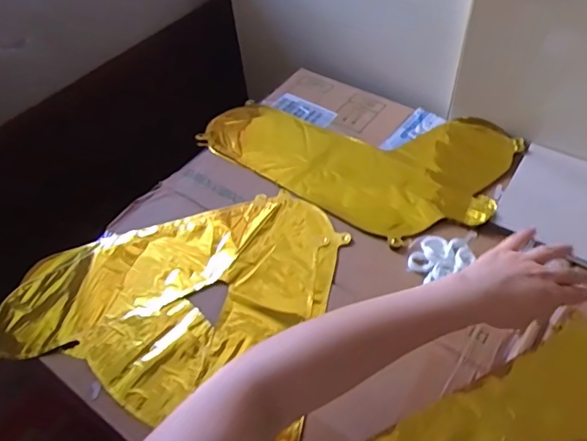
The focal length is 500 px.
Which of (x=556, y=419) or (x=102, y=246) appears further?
(x=102, y=246)

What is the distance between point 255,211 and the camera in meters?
0.644

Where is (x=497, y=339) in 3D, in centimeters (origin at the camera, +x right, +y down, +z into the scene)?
(20.9, 12.2, 51.5)

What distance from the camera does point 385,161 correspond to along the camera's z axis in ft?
2.274

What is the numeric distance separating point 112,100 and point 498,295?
806mm

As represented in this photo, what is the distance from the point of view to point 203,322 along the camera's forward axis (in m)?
0.561

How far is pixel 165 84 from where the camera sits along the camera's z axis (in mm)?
1017

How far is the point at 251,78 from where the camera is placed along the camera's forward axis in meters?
1.063

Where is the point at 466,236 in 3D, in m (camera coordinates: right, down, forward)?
(0.204, 0.019, 0.591)

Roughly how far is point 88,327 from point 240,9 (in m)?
0.681

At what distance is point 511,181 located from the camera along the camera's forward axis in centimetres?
64.4

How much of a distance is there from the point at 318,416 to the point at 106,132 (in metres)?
0.719

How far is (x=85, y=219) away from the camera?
104.6 cm

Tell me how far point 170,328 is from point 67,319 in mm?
127

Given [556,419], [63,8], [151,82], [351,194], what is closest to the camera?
[556,419]

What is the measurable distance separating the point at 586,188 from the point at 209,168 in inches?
19.42

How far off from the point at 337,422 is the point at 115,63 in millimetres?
807

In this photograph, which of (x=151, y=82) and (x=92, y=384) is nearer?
(x=92, y=384)

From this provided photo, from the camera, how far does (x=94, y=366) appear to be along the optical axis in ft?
1.770

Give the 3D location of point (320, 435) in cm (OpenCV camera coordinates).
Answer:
(2.5, 20.0, 46.7)

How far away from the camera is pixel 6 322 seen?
1.932 feet

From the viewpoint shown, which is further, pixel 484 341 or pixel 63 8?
pixel 63 8

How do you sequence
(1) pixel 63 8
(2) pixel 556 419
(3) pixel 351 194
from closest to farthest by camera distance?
(2) pixel 556 419, (3) pixel 351 194, (1) pixel 63 8
